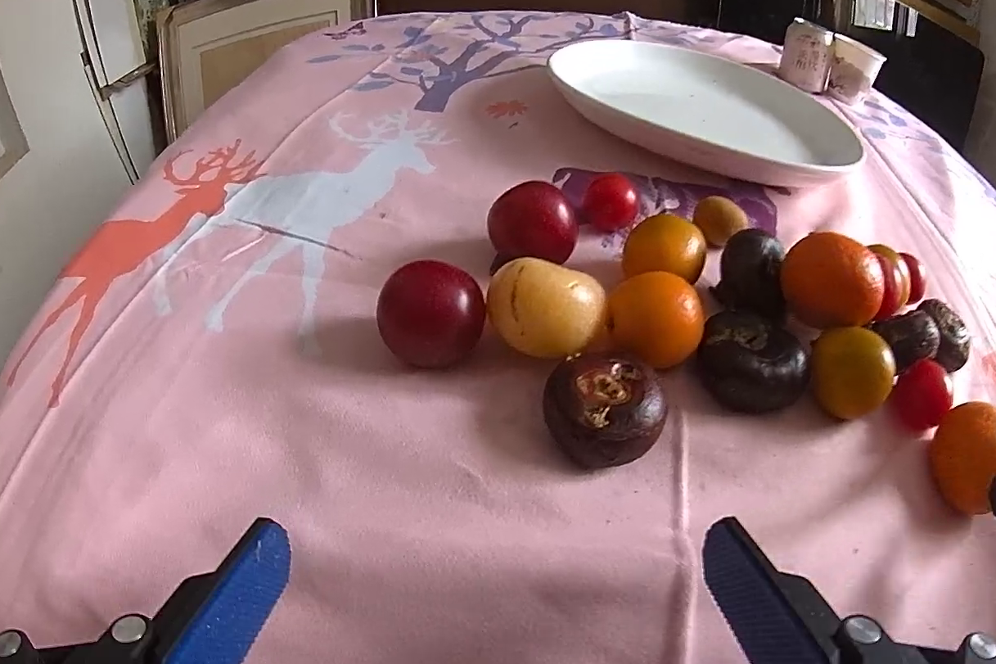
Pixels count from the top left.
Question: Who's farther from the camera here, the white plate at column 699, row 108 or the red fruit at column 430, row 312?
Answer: the white plate

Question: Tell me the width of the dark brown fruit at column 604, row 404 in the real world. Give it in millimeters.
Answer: 40 millimeters

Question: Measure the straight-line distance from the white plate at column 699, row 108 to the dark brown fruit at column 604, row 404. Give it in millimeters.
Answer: 334 millimeters

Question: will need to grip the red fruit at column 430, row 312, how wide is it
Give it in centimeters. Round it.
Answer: 4 centimeters

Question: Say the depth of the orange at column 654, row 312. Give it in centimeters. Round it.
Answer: 17 centimeters

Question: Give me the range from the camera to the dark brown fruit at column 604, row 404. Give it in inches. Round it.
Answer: 6 inches

